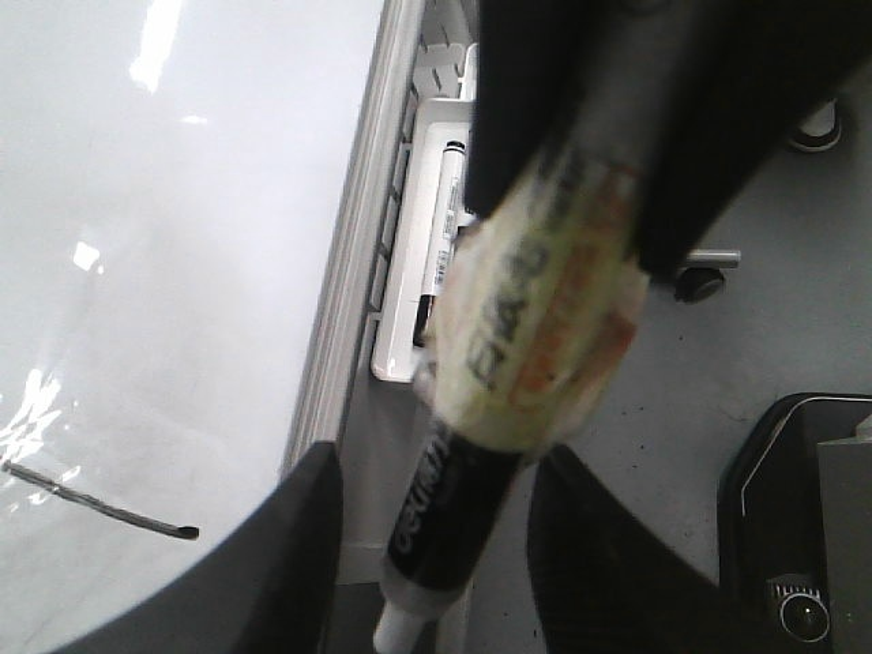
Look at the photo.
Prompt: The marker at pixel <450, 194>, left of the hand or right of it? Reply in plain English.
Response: I'm going with right.

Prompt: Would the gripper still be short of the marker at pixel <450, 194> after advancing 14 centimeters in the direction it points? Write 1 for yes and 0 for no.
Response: 1

